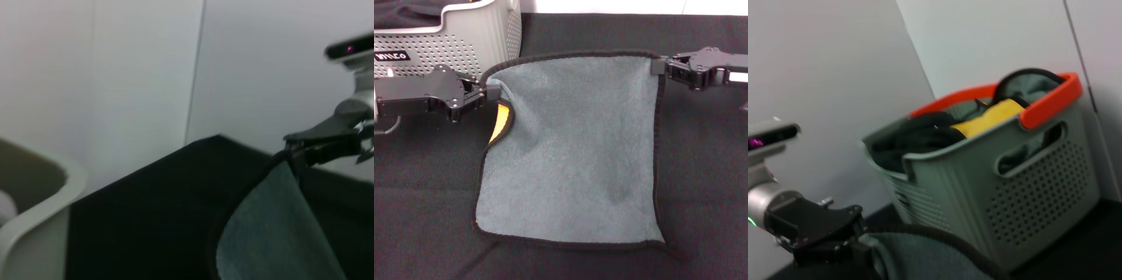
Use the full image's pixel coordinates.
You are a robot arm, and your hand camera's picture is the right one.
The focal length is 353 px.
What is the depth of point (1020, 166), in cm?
45.3
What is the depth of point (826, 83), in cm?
77.0
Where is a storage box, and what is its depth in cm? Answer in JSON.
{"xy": [993, 181], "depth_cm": 44.0}
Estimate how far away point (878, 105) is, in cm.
82.9
